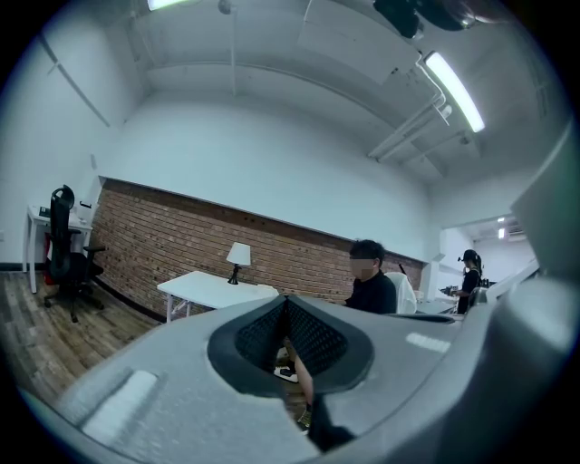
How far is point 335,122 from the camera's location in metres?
1.69

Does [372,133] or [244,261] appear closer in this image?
[244,261]

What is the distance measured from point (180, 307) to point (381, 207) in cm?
250.7

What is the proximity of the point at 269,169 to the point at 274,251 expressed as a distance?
0.86m

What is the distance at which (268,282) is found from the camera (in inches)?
53.26

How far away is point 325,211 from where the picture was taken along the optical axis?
1464 millimetres

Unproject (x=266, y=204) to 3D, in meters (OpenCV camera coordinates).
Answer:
(-0.211, -0.257, 1.316)

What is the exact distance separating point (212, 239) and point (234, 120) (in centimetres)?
144.2

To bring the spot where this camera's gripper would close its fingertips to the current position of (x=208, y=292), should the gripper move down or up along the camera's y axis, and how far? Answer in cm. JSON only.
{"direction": "down", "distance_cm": 34.7}

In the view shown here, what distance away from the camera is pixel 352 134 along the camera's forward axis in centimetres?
176.6

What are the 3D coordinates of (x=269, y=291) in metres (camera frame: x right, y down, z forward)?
(-0.164, 0.533, 1.129)

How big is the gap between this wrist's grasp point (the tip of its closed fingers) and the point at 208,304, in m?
0.75

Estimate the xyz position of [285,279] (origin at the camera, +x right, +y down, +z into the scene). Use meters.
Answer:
(-0.026, 0.521, 1.398)

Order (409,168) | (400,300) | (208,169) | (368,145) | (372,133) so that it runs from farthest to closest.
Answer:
(409,168) > (368,145) > (372,133) > (208,169) > (400,300)

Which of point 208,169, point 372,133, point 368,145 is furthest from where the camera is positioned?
point 368,145

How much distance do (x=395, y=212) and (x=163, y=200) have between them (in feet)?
10.15

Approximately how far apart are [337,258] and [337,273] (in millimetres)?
175

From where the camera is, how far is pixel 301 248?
1.48m

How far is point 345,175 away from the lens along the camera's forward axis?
1610 millimetres

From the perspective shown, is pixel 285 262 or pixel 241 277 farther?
pixel 285 262

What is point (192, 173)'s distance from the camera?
46.10 inches

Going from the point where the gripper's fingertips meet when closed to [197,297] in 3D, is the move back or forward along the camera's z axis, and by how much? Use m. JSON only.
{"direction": "forward", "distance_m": 0.526}

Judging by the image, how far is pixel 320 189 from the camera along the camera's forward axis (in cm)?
148.5

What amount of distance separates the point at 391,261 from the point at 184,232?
275.7 centimetres

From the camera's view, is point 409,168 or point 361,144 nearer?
point 361,144

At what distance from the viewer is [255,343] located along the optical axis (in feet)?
0.22

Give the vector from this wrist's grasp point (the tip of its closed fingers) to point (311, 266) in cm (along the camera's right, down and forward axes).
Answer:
(24.7, 35.3, 137.2)
